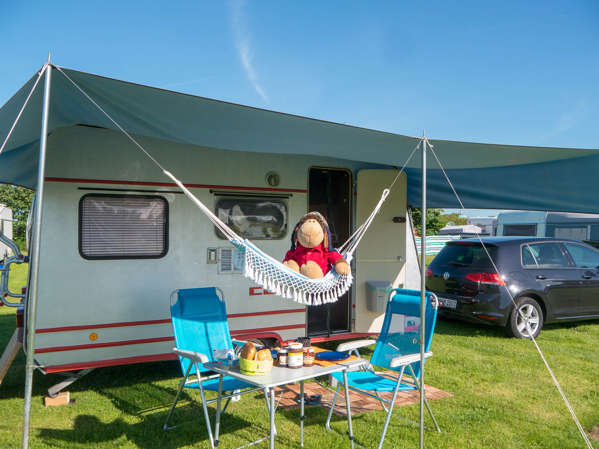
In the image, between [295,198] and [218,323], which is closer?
[218,323]

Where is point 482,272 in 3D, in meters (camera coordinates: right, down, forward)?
(2.35, 0.62, 5.83)

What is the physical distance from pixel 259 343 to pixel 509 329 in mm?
3382

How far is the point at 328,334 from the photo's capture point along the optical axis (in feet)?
16.2

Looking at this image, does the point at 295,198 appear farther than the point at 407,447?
Yes

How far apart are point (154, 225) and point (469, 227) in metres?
22.1

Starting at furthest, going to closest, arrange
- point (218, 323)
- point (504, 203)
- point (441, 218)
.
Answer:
point (441, 218) > point (504, 203) > point (218, 323)

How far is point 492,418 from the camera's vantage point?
352cm

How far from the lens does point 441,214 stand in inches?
1072

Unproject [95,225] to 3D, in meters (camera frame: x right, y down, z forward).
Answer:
(-1.74, 0.01, 3.86)

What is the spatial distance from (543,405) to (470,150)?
2.23 metres

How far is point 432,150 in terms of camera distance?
333cm

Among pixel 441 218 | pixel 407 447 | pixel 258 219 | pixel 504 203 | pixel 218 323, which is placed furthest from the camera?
pixel 441 218

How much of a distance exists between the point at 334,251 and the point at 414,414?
1456 mm

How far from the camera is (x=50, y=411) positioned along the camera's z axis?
3.60 m

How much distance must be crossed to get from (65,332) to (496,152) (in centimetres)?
384

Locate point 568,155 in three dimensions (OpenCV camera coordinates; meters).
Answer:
(2.29, -0.59, 3.84)

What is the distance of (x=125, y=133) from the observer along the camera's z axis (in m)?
3.95

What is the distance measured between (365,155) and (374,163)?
0.88 m

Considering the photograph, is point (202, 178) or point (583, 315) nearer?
point (202, 178)

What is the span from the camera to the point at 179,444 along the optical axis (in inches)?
122

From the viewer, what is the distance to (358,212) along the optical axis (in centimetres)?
502

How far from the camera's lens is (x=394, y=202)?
511 cm
